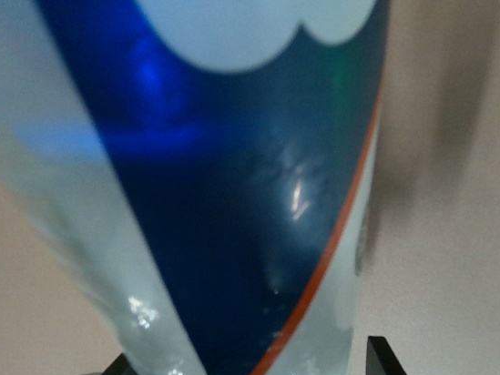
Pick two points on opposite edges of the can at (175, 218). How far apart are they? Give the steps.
Real size ≈ 12.9 cm
Endpoints: (31, 218), (364, 218)
Size in the image = 364 − 31 = 333 px
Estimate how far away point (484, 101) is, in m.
0.114
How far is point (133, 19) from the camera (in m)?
0.078
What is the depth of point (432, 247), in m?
0.159
